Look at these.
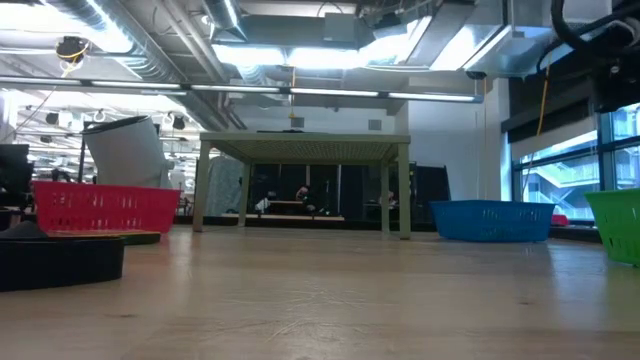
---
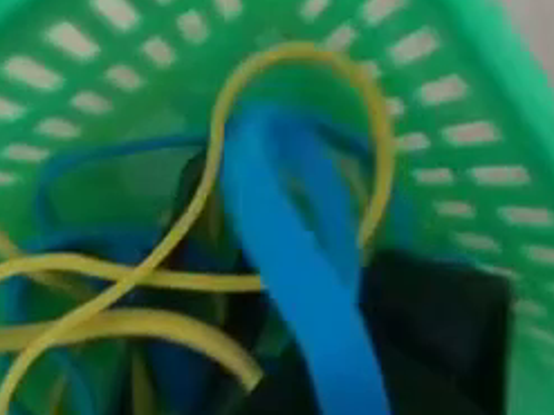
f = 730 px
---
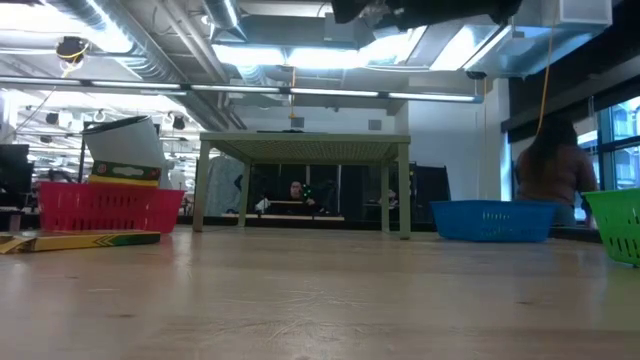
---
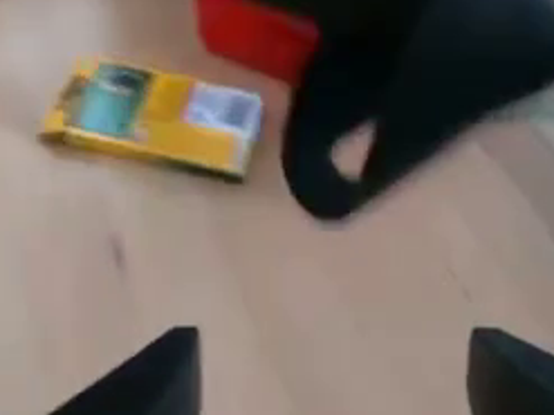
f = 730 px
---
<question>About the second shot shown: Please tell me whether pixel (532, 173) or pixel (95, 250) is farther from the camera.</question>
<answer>pixel (95, 250)</answer>
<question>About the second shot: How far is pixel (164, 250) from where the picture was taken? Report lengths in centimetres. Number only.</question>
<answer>12</answer>
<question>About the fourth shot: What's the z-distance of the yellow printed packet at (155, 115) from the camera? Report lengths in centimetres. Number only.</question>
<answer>41</answer>
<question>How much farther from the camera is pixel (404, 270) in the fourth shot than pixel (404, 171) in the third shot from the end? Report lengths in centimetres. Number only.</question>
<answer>24</answer>
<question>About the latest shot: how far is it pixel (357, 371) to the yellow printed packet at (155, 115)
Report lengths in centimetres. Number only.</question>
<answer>18</answer>
